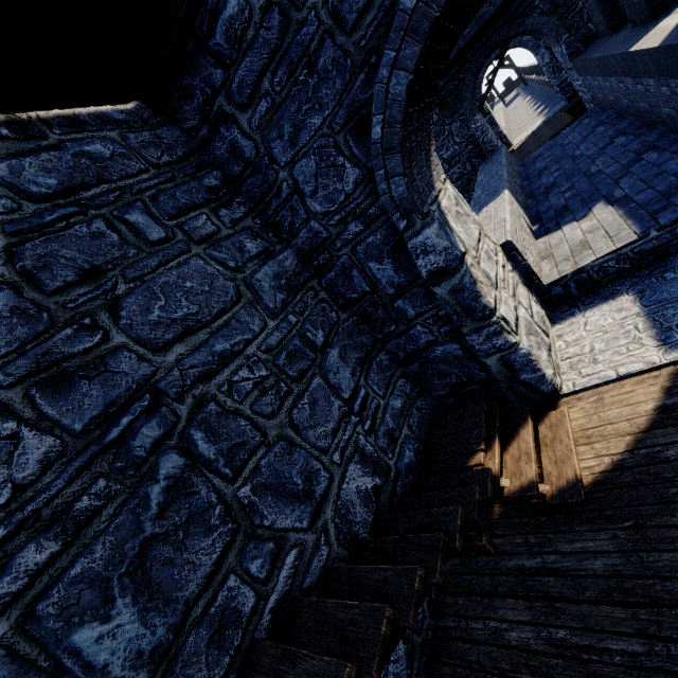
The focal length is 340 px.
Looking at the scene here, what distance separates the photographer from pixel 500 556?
343 cm

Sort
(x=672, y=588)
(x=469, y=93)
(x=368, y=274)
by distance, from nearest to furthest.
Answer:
(x=672, y=588), (x=368, y=274), (x=469, y=93)

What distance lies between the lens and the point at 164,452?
2498mm

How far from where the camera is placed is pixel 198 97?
12.5ft

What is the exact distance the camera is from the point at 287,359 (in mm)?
3652

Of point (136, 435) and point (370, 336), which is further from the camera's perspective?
point (370, 336)

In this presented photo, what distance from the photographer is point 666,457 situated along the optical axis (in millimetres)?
3039

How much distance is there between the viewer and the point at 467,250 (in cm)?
416

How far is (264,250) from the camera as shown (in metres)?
4.16

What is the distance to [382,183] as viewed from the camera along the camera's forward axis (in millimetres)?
3547

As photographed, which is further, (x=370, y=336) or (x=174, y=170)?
(x=370, y=336)

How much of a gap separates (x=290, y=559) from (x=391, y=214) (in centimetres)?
345

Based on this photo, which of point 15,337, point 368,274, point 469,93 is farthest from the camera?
point 469,93

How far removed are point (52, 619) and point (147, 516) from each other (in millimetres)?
607

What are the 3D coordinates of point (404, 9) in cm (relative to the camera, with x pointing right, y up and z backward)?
(52, 265, -272)

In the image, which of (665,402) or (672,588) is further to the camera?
(665,402)

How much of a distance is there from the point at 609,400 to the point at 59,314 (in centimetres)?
532

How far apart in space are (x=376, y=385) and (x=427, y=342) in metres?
0.92

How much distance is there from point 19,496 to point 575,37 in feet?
53.2

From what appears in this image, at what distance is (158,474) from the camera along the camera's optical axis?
2.41m

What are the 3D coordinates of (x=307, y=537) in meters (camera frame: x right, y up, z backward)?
(-0.27, -1.72, -2.94)

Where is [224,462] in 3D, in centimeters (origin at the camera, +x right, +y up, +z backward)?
(-93, -100, -275)

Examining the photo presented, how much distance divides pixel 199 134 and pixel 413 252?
9.36 ft
